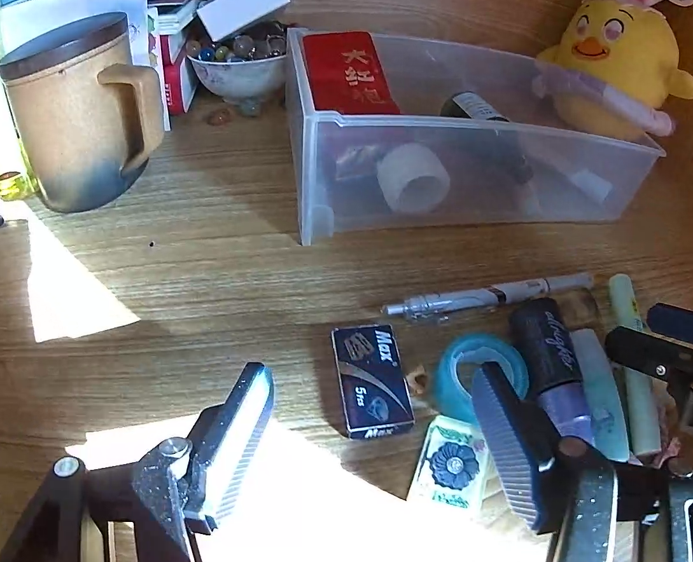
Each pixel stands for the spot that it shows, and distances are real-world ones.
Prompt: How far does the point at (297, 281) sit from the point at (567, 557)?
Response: 17.1 cm

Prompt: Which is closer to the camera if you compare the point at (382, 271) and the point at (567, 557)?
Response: The point at (567, 557)

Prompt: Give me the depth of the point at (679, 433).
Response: 14.4 cm

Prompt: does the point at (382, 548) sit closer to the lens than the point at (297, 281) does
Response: Yes

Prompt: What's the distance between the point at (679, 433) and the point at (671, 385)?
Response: 6.3 cm

